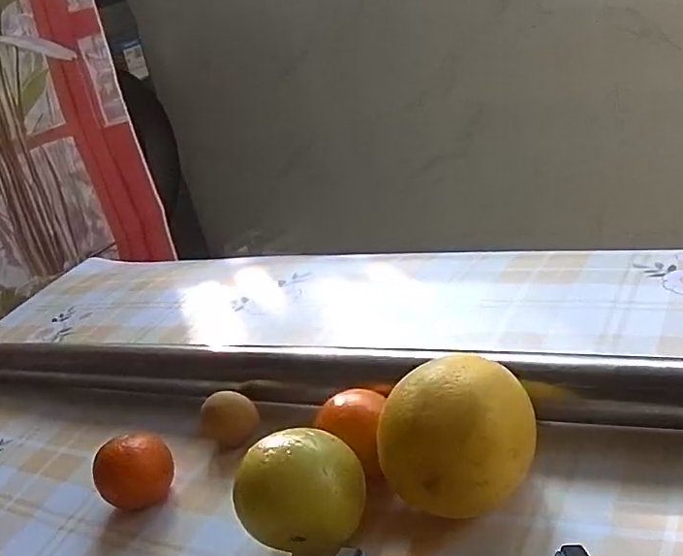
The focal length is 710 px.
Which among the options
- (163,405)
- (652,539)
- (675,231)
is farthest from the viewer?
(675,231)

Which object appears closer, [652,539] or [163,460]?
[652,539]

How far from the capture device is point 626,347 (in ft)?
1.063

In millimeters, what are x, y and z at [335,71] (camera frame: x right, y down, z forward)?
(-23, -451, 1544)

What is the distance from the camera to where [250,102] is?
1687 millimetres

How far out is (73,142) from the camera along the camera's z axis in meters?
1.031

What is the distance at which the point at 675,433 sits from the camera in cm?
25.5

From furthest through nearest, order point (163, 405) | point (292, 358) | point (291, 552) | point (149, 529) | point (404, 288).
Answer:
point (404, 288) > point (163, 405) > point (292, 358) > point (149, 529) > point (291, 552)

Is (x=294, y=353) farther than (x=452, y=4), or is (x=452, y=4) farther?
(x=452, y=4)

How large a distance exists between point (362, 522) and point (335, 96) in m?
1.397

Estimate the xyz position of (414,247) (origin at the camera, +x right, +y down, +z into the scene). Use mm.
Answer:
(163, -68, 1637)

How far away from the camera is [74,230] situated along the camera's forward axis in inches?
41.03

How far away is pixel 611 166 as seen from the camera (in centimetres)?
133.7

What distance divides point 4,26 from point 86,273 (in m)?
0.490

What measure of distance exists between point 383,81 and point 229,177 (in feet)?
1.648

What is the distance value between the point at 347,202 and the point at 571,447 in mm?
1431

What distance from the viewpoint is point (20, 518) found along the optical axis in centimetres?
33.1

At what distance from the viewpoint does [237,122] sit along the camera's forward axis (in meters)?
1.725

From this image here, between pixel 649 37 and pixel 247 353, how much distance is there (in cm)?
113.8

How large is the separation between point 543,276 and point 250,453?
233mm

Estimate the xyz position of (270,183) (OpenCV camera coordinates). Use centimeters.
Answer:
(-17.4, -23.0, 175.6)

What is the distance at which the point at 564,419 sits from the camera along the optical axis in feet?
0.898

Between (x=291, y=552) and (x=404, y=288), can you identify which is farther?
(x=404, y=288)
